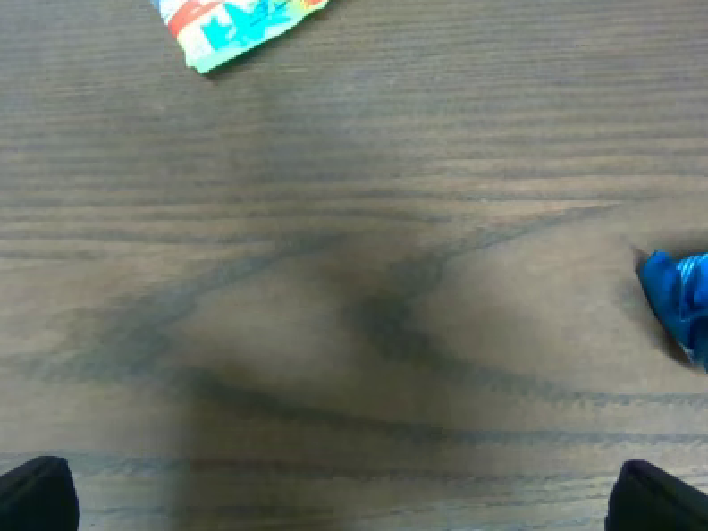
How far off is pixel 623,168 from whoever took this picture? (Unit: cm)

That's 23.0 centimetres.

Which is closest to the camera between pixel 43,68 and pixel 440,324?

Pixel 440,324.

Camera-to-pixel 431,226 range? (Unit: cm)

That's 22.0 centimetres.

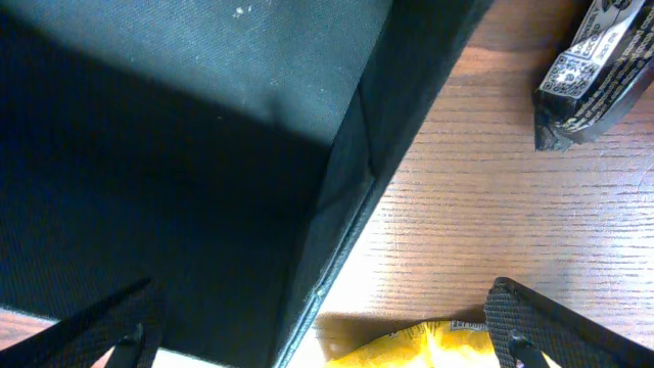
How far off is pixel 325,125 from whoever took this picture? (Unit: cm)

That's 14.2 centimetres.

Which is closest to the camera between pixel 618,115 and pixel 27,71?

Pixel 618,115.

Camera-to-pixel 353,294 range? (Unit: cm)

That's 19.6 centimetres.

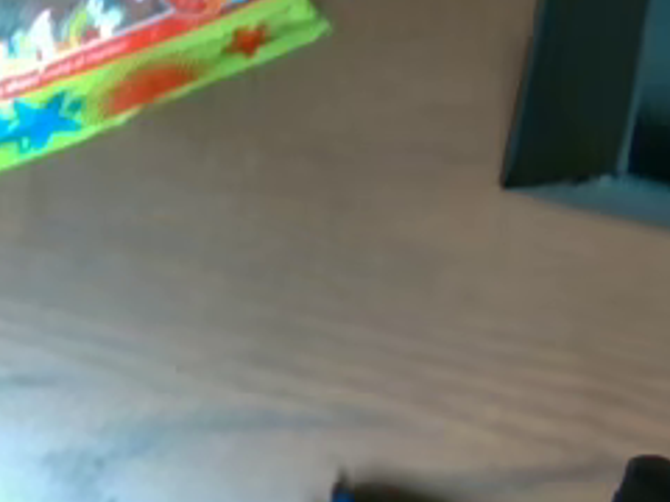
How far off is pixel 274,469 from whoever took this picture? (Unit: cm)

That's 35.1 centimetres.

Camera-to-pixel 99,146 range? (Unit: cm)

That's 33.3 centimetres.

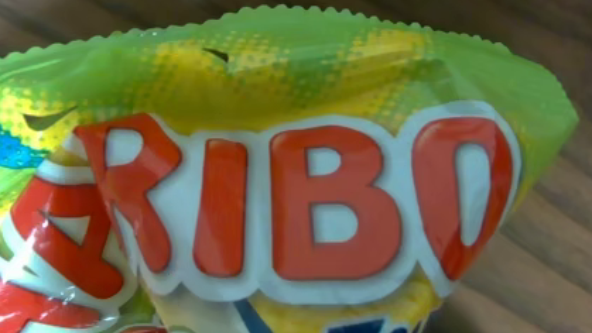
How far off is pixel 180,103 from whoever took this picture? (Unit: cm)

That's 7.6 centimetres.

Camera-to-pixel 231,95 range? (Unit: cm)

That's 7.6 centimetres.

